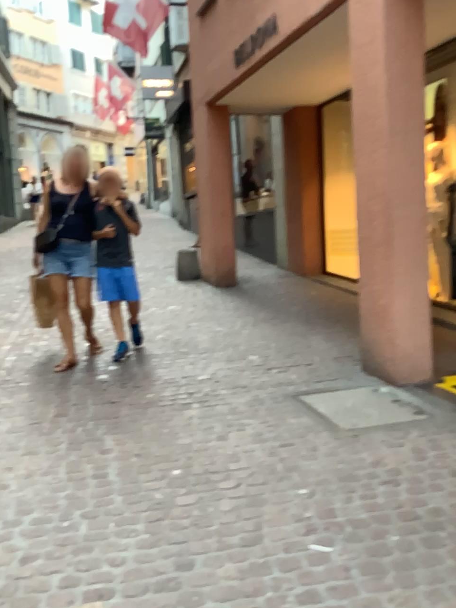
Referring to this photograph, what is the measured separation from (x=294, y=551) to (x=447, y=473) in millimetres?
968

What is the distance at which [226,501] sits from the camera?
3.18 m

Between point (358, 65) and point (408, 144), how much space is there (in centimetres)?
61

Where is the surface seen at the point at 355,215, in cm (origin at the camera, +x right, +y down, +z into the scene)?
(84, -58, 489)

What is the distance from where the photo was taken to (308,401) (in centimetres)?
455

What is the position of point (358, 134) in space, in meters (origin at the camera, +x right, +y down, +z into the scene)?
(0.83, -1.09, 4.73)

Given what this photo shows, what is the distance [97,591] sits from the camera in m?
2.54

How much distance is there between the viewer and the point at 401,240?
473 centimetres

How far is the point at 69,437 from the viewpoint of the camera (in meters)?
4.11

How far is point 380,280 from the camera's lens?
4843 mm

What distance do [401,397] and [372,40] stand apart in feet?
7.36

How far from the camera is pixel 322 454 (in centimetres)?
365

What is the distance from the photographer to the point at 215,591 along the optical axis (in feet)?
8.22

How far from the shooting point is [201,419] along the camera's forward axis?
4.30 meters

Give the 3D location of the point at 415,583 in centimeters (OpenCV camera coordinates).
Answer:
(62, 92, 246)
